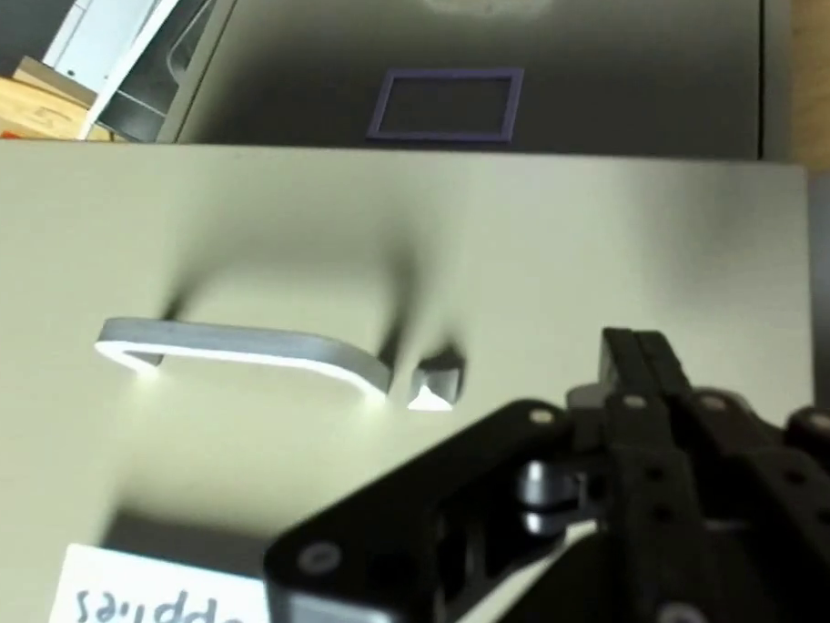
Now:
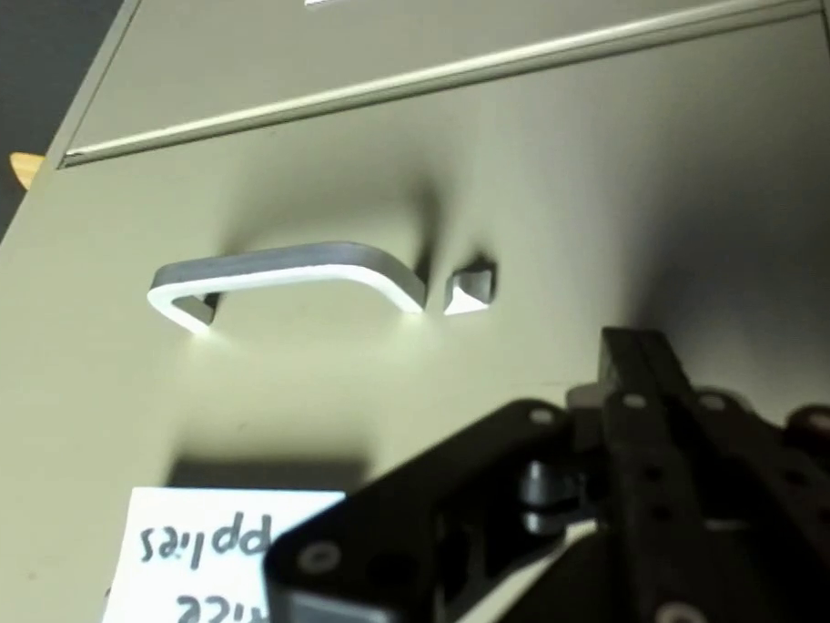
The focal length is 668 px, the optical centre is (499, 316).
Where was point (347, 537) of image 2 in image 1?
on the gripper
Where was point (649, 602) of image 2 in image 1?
on the gripper
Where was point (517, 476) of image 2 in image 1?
on the gripper
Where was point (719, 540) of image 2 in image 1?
on the gripper
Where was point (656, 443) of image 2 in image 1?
on the gripper
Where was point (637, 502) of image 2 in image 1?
on the gripper
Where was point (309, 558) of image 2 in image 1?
on the gripper
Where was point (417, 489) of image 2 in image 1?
on the gripper
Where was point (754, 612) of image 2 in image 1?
on the gripper
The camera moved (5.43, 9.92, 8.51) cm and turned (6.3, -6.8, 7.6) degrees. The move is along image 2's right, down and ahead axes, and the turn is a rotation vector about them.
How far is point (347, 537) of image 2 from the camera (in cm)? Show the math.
In image 1: it moves with the camera, so can't triangulate
Depth by eye ~ 9.5 cm
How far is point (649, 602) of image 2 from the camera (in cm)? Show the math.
In image 1: it moves with the camera, so can't triangulate
Depth by eye ~ 7.1 cm
